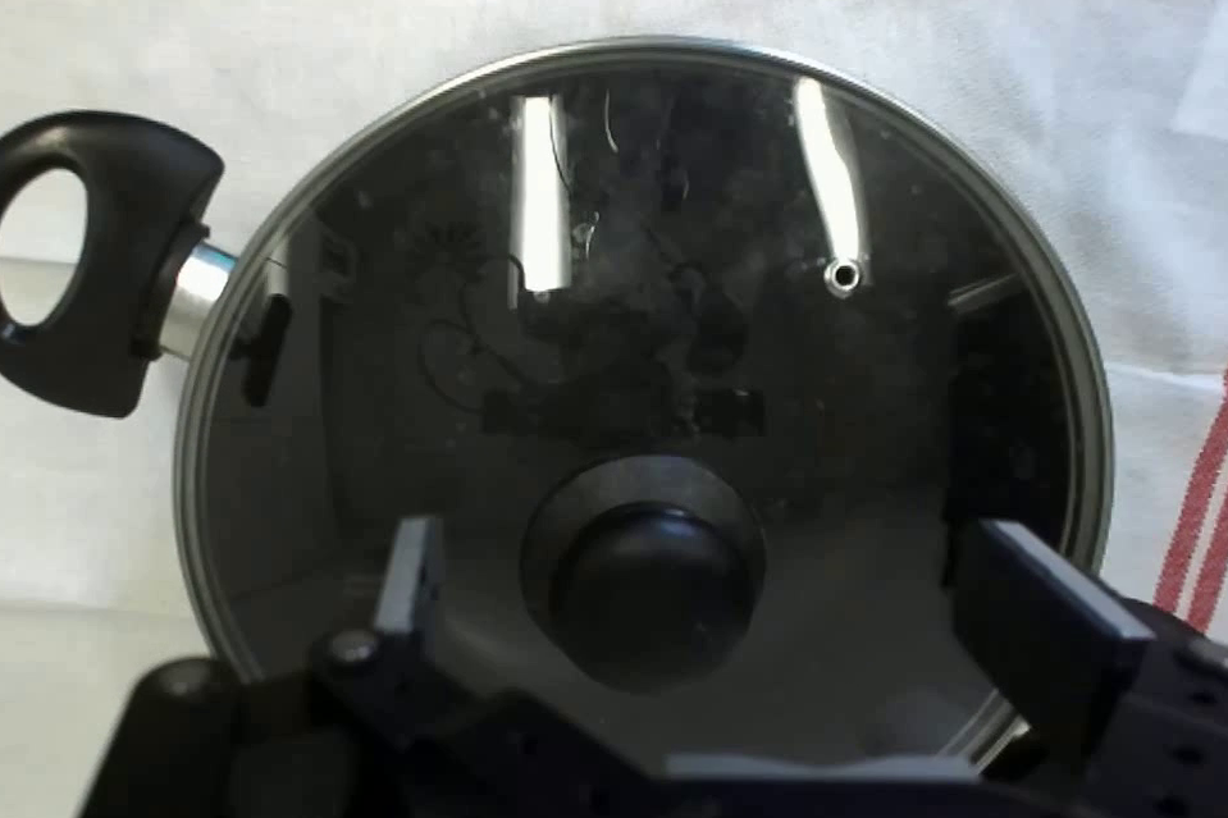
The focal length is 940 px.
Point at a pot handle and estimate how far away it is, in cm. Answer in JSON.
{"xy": [76, 359], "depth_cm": 26.3}
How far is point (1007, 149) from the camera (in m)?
0.33
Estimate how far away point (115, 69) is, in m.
0.34
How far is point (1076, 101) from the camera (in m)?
0.32
